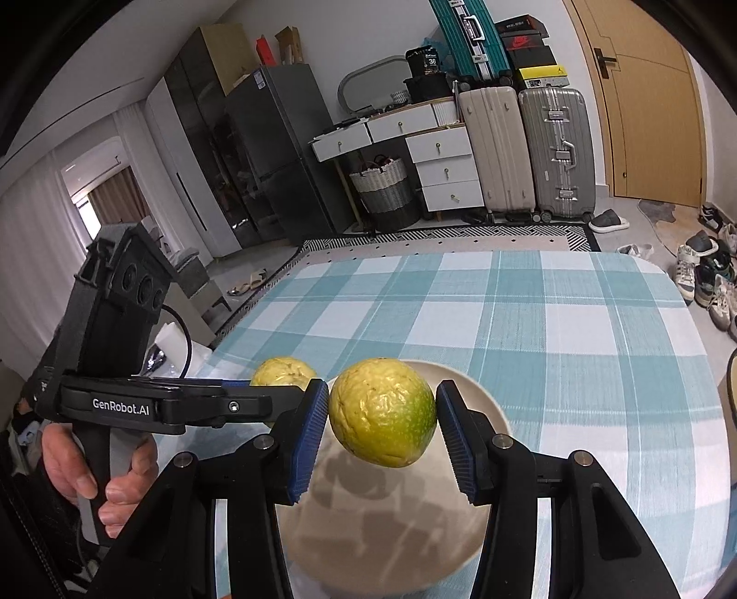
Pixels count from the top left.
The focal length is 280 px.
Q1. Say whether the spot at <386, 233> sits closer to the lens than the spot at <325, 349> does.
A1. No.

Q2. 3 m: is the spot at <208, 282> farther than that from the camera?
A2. No.

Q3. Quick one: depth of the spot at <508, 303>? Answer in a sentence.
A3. It's 0.29 m away.

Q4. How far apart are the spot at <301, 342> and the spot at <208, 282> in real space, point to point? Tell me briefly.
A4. Approximately 1.57 m.

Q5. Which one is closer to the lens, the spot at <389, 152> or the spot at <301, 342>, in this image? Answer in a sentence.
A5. That's the spot at <301, 342>.

